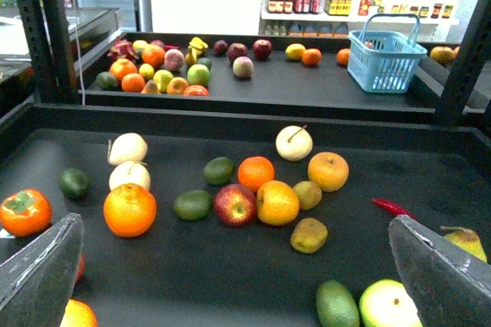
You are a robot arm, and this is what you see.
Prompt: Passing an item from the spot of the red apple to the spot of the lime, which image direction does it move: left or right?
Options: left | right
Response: right

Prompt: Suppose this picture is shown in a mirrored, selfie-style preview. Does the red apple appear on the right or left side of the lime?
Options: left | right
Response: right

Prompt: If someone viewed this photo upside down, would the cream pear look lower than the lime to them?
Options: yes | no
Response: yes

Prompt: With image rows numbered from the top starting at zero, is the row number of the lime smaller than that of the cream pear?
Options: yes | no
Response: no

